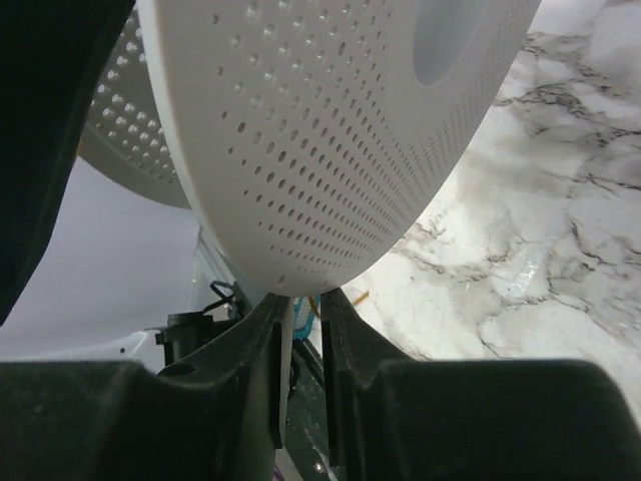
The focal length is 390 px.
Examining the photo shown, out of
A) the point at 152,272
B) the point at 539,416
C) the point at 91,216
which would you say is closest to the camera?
the point at 539,416

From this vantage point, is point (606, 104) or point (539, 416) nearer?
point (539, 416)

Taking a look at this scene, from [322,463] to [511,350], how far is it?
10.64 inches

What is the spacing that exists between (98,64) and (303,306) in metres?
0.350

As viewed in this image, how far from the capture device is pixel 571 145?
0.224m

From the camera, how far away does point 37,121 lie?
86mm

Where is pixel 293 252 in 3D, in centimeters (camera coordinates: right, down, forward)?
(-0.8, 0.3, 10.7)

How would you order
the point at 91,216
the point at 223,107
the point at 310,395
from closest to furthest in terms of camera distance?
the point at 223,107
the point at 310,395
the point at 91,216

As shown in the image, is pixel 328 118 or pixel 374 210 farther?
pixel 374 210

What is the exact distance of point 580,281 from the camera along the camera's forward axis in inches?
8.72

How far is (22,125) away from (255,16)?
0.060 m

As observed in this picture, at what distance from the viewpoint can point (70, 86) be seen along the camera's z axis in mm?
88

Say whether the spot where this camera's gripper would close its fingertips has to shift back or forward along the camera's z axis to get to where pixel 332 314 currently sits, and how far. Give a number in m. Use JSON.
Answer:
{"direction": "back", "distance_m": 0.041}

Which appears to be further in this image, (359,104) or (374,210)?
(374,210)

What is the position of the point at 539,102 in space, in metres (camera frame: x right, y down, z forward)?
(0.132, -0.085, 0.238)

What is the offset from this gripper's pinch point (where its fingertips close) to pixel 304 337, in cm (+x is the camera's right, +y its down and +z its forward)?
(-1.5, 8.9, 30.2)

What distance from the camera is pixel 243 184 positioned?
81 mm

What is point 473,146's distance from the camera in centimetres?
27.5

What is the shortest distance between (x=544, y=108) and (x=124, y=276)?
0.707 metres

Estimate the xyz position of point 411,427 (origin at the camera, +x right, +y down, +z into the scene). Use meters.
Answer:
(0.007, 0.015, 0.033)

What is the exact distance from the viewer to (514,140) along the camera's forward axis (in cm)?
25.2

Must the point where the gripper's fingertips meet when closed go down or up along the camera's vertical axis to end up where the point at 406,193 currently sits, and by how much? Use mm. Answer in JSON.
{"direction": "up", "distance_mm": 38}

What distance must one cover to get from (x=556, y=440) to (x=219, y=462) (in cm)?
5.3

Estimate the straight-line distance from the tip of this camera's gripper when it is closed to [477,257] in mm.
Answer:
170

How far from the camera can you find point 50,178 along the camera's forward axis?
0.088 m

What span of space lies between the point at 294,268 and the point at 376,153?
0.131 feet

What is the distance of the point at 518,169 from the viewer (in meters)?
0.249
